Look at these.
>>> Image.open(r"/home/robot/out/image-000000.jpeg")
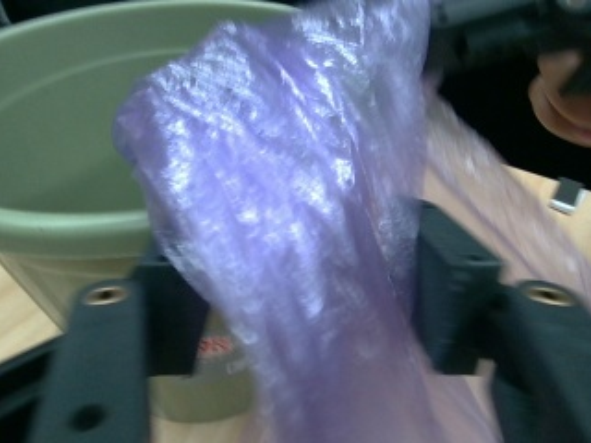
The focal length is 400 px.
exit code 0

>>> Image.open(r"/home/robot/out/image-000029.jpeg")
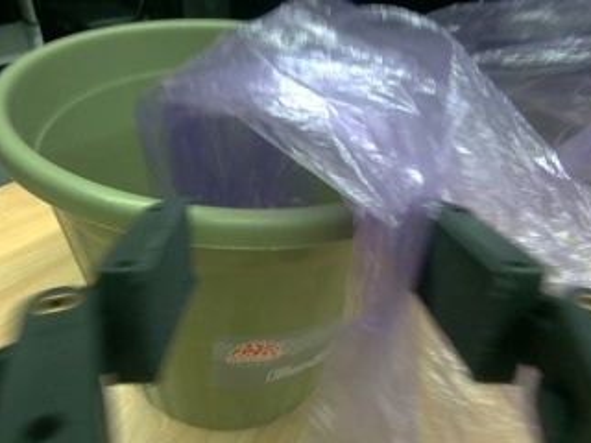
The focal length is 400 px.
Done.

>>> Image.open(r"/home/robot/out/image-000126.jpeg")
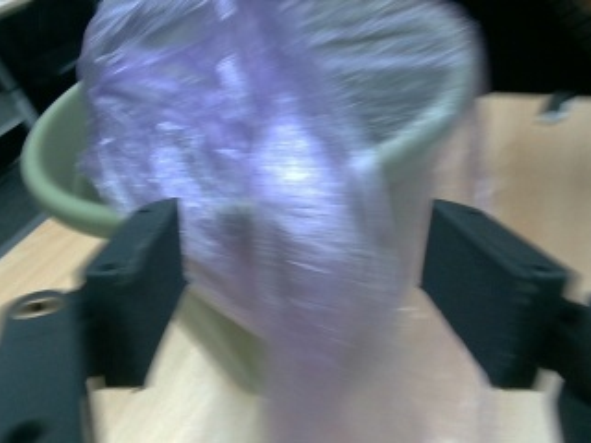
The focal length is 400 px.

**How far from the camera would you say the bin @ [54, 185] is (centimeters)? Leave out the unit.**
17.1

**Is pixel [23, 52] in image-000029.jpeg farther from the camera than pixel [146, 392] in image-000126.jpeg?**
yep

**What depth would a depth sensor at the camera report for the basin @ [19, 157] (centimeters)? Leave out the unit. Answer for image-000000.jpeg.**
21.8

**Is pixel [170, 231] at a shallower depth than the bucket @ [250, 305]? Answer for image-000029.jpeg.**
yep

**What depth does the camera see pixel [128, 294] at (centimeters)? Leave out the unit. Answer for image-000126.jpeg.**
7.1

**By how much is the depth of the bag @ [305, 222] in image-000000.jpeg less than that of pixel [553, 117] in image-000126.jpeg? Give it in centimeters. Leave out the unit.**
37.5

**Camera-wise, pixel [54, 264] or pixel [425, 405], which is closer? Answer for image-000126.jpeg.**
pixel [425, 405]

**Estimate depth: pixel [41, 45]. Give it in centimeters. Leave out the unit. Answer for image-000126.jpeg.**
191.3

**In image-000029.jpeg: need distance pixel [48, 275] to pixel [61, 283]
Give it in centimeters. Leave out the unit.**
1.6

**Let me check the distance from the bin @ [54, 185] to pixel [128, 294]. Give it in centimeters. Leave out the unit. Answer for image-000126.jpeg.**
13.0

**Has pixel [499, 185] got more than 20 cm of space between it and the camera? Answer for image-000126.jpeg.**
yep

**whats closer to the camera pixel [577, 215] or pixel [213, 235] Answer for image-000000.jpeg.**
pixel [213, 235]

